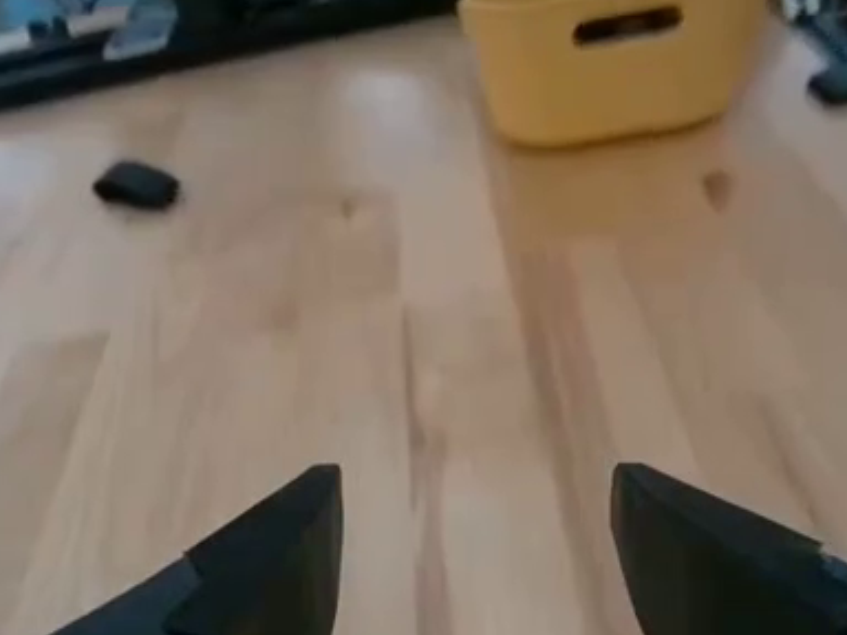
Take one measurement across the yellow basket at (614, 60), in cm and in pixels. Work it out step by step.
Real span ≈ 12.5 cm
Opposite edges: (479, 62), (748, 62)
Apparent span = 748 − 479 = 269 px
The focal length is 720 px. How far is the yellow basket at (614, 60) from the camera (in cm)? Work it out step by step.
Depth = focal length × real span ÷ apparent span = 720 × 12.5 ÷ 269 = 33.5 cm
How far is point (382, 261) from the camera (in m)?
0.330
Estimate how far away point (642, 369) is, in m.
0.259
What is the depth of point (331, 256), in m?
0.340
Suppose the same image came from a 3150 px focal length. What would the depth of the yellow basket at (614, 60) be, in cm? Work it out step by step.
Depth = focal length × real span ÷ apparent span = 3150 × 12.5 ÷ 269 = 146.4 cm
